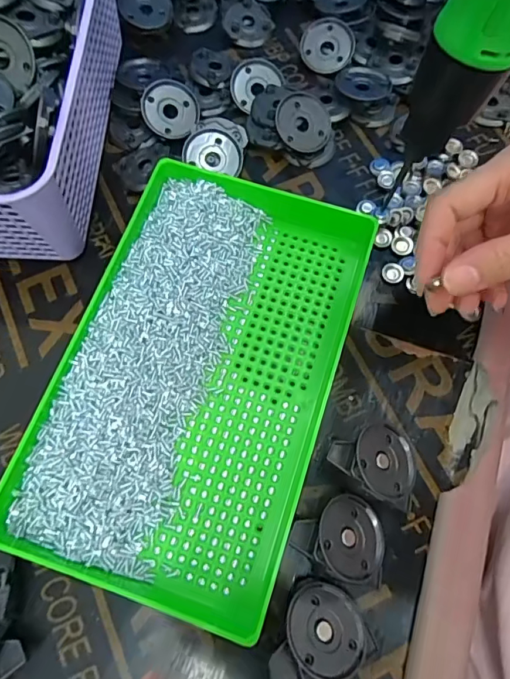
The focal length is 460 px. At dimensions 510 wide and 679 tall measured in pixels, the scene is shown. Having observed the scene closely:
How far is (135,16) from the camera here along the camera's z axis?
0.377 m

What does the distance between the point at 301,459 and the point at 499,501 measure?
0.466ft

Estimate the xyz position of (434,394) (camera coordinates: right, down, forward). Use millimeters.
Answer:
(114, 35, 291)

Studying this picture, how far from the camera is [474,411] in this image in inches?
11.11

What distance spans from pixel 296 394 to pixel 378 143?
211 millimetres

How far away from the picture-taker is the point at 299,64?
1.237 ft

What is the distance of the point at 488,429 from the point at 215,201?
0.225 meters

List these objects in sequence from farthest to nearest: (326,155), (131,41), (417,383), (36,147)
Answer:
(131,41) > (326,155) > (417,383) > (36,147)

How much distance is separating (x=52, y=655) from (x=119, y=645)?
0.037m

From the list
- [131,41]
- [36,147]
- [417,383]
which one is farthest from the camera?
[131,41]

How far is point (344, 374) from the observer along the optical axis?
29.6 cm

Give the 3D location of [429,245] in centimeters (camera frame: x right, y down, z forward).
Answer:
(9.0, -4.8, 23.7)

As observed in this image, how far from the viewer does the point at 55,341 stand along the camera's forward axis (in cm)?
30.0

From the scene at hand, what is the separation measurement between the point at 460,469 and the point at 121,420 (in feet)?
0.659

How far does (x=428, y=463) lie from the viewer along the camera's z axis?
0.278m

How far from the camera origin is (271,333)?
0.956 ft

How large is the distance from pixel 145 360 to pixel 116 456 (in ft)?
0.178

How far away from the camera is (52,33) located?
0.281 meters

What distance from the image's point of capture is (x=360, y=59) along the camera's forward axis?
0.371m

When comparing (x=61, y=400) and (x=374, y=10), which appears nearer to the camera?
(x=61, y=400)

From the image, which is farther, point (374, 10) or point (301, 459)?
point (374, 10)

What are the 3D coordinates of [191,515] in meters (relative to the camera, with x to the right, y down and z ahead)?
(-0.035, 0.099, 0.257)

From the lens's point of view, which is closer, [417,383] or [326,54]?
[417,383]
